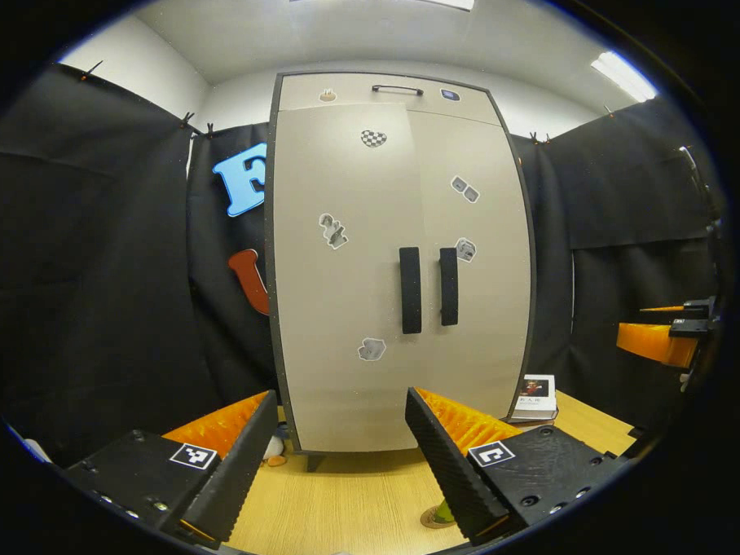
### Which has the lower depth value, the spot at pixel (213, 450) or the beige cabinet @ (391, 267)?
spot at pixel (213, 450)

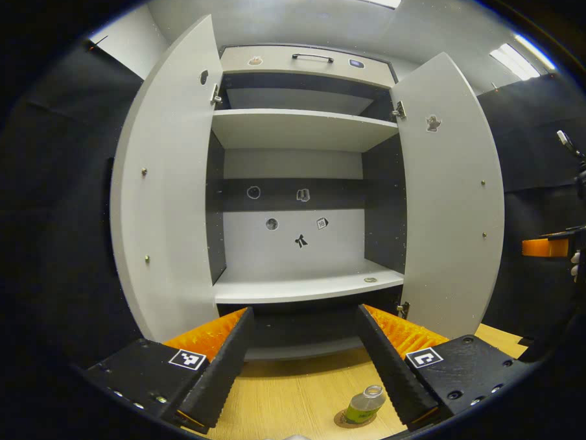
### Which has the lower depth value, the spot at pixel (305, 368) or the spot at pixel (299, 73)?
spot at pixel (299, 73)

